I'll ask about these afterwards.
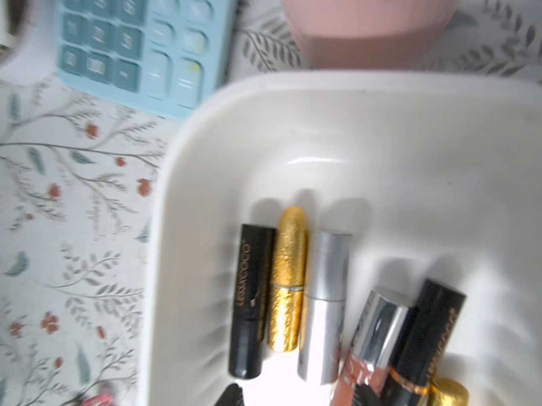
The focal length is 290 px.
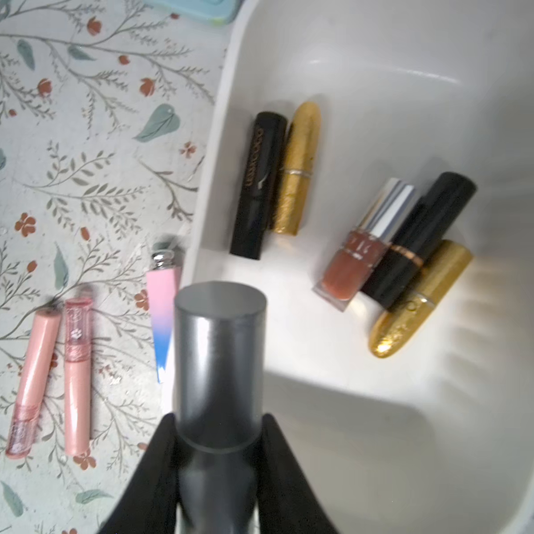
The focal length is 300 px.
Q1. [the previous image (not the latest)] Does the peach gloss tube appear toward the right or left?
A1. right

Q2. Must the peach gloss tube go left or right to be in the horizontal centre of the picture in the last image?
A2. right

